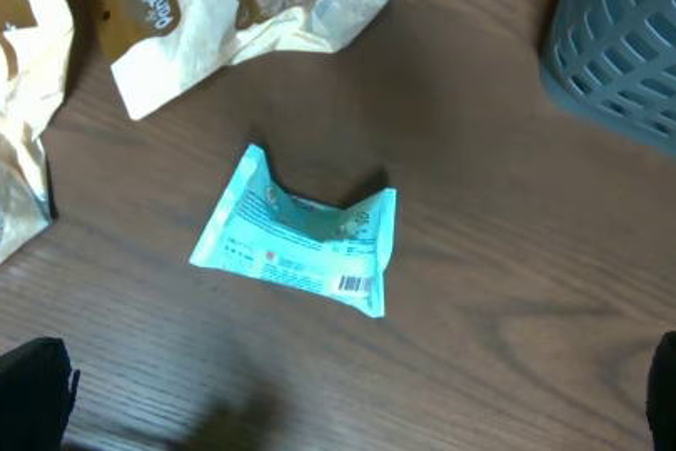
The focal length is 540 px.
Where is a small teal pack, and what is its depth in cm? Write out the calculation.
Pixel: (299, 233)
Edges: (217, 202), (391, 254)
Size in pixels = √((391 − 217)² + (254 − 202)²) = 182 px
Real size ≈ 11.7 cm
Depth = focal length × real size ÷ size in pixels = 540 × 11.7 ÷ 182 = 34.7 cm
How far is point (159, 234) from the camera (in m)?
0.362
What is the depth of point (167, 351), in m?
0.347
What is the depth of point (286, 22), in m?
0.384
